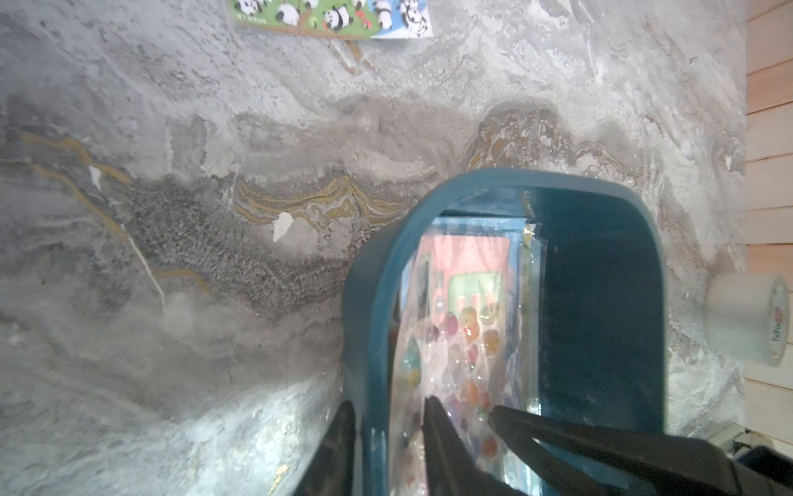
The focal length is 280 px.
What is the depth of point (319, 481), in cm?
6.2
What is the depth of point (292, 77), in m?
0.12
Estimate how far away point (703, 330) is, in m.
0.33
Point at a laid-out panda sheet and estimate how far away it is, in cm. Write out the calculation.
Position in the image: (348, 19)
Opposite edges: (235, 19), (429, 19)
Size in pixels = 429 - 235 = 194 px
Actual size ≈ 9.2 cm
Distance from the camera = focal length · actual size / size in pixels = 280 · 9.2 / 194 = 13.3 cm
